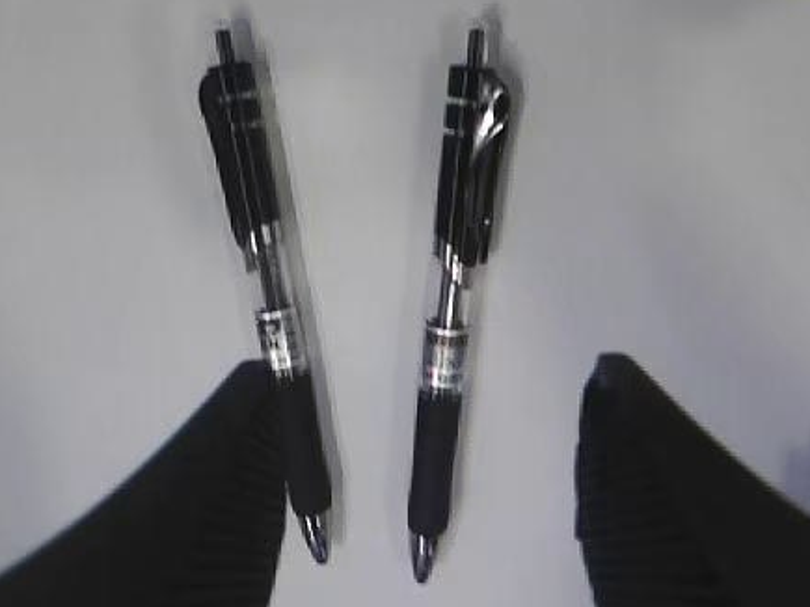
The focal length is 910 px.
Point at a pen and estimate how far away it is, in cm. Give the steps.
Pixel: (231, 107)
Opposite edges: (216, 35), (325, 560)
Size in pixels = √((325 - 216)² + (560 - 35)²) = 536 px
Actual size ≈ 14.8 cm
Distance from the camera = focal length · actual size / size in pixels = 910 · 14.8 / 536 = 25.1 cm
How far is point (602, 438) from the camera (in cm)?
10.3
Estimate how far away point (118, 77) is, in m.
0.256
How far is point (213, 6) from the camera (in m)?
0.244
